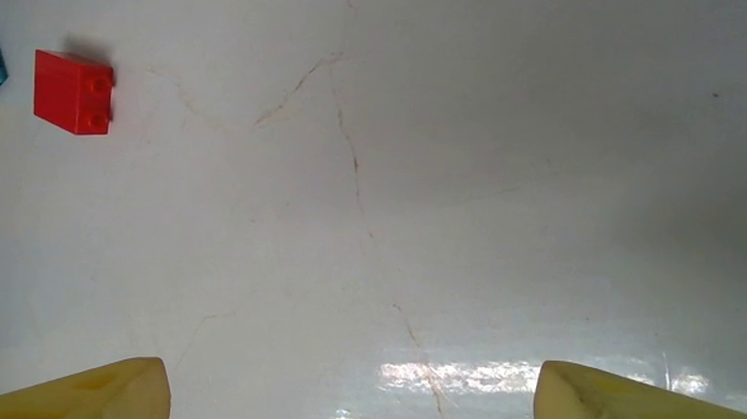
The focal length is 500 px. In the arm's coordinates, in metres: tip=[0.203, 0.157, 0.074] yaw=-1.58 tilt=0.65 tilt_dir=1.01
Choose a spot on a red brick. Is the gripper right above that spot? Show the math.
Red brick: pixel (74, 92)
Going straight down, the gripper lands at: (469, 294)
Error right in the image ≈ -0.175 m
Error up in the image ≈ 0.064 m
Image right, in the arm's axes = (cos(yaw), sin(yaw)) = (cos(-1.58), sin(-1.58)) = (-0.009, -1.000)
Image up, in the arm's axes = (-sin(yaw), cos(yaw)) = (1.000, -0.009)
Move = error right × image right + error up × image up = -0.175 × (-0.009, -1.000) + 0.064 × (1.000, -0.009) = (0.066, 0.174) m
New position = tip + move = (0.203, 0.157) + (0.066, 0.174) = (0.269, 0.331) m
Length of the move = √(0.066² + 0.174²) = 0.186 m
Lined up (within 0.02 m)? 0.186 ≥ 0.02, so no
